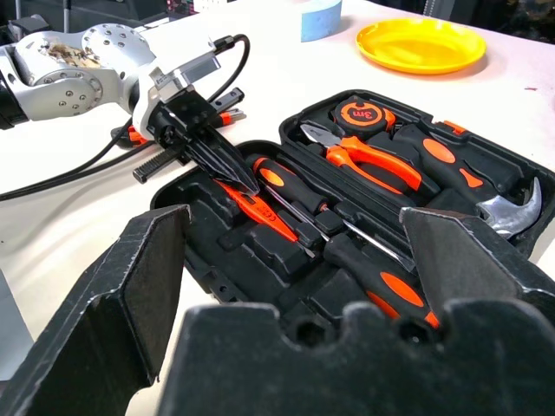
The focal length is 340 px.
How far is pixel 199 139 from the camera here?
0.998ft

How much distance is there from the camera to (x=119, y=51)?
0.29m

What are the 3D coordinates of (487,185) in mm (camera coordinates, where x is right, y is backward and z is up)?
(179, -284, 18)

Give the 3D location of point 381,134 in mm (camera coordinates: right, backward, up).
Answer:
(109, -346, 73)

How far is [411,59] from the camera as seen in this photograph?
1.674ft

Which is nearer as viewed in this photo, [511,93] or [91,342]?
[91,342]

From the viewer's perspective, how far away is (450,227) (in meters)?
0.08

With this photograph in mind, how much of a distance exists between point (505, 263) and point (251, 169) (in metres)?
0.26

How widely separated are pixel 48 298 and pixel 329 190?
0.24 m

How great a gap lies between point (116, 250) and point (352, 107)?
1.151 ft

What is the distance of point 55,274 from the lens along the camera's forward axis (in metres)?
0.28

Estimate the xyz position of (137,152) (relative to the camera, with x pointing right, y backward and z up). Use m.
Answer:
(-0.150, -0.379, 0.061)

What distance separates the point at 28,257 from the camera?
0.958ft

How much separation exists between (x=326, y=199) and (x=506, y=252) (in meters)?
0.23

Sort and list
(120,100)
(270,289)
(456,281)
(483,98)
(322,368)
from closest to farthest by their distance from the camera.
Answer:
(322,368), (456,281), (270,289), (120,100), (483,98)

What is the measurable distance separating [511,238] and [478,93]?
26.6 centimetres

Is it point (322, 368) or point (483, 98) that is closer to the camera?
point (322, 368)

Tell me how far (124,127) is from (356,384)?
0.39 metres

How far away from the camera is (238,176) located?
0.971ft

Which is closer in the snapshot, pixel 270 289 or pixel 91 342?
pixel 91 342

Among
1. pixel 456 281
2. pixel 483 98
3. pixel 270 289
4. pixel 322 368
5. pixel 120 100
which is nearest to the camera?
pixel 322 368

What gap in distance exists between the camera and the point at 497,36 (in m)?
0.56

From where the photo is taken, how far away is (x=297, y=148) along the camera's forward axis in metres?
0.33
